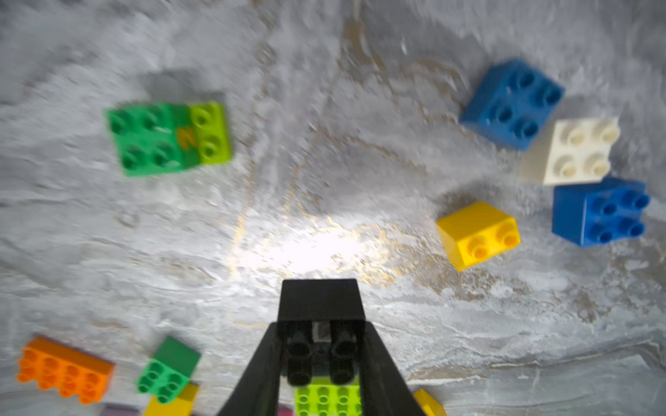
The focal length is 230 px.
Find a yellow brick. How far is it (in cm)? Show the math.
Location: (477, 231)
Opposite edges: (467, 206), (489, 257)
Span in the image = √((489 - 467)² + (257 - 206)²) = 56 px
Real span ≈ 3.4 cm
Depth = focal length · real span / span in the image = 230 · 3.4 / 56 = 14.0 cm
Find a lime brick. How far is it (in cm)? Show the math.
Location: (206, 113)
Opposite edges: (196, 136), (227, 129)
Span in the image = √((227 - 196)² + (136 - 129)²) = 32 px
Real span ≈ 1.8 cm
Depth = focal length · real span / span in the image = 230 · 1.8 / 32 = 12.9 cm
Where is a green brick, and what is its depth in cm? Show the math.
Location: (163, 380)
Opposite edges: (150, 360), (186, 384)
Span in the image = √((186 - 150)² + (384 - 360)²) = 43 px
Real span ≈ 3.2 cm
Depth = focal length · real span / span in the image = 230 · 3.2 / 43 = 17.1 cm
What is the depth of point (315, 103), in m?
0.14
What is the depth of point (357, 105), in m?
0.14
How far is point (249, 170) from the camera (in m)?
0.15
